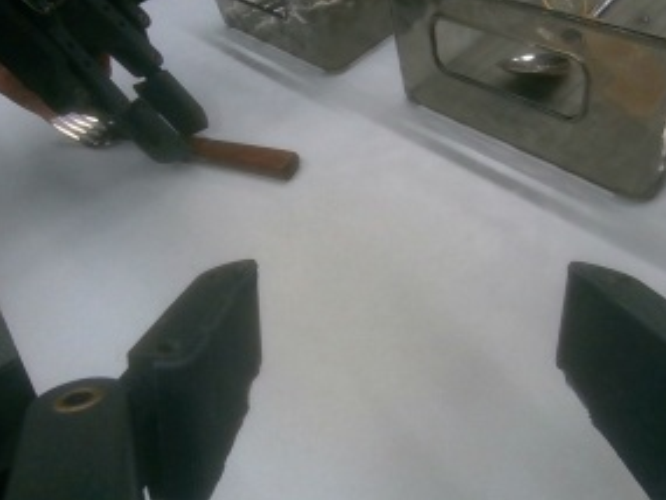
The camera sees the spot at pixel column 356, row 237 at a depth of 9.6 in.
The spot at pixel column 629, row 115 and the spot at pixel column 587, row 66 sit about 1.0 in from each other.
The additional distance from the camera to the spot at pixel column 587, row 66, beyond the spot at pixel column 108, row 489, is 5.4 in.
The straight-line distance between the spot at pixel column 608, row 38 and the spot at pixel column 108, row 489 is 7.8 in.
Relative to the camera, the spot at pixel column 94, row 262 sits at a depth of 11.0 in.
